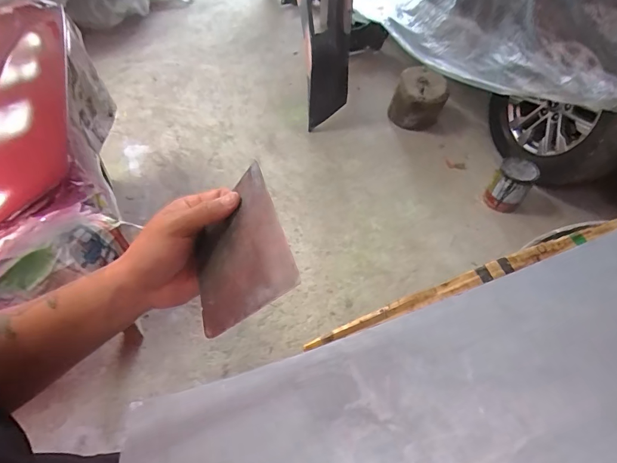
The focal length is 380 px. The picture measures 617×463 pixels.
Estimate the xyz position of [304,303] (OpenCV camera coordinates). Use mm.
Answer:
(-15, 286, 1502)

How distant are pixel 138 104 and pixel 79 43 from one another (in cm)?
95.6

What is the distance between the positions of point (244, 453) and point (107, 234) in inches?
22.04

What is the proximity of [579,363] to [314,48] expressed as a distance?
1768 mm

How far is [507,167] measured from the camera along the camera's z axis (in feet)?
5.631

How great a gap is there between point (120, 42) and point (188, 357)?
6.388 feet

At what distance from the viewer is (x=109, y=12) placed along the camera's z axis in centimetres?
185.9

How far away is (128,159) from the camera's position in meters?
1.858

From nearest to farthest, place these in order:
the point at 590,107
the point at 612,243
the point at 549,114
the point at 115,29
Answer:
the point at 612,243 < the point at 590,107 < the point at 549,114 < the point at 115,29

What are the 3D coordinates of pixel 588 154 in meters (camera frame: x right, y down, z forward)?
(1.169, -0.323, 1.591)

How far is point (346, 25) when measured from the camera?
1.798 meters

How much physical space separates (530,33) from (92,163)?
1897 mm

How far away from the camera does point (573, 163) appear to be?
163.6 centimetres

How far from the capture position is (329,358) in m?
0.452

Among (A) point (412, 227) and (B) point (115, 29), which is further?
(B) point (115, 29)

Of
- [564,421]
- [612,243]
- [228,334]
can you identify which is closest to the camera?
[564,421]

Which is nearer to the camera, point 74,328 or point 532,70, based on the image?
point 74,328

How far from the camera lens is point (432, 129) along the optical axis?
2.293 metres

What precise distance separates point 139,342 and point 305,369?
1116mm

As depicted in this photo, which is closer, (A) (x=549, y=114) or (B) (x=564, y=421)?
(B) (x=564, y=421)

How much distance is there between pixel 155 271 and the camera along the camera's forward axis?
0.314m

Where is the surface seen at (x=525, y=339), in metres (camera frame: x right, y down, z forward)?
(0.208, 0.103, 0.366)

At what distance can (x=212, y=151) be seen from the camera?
6.722 ft
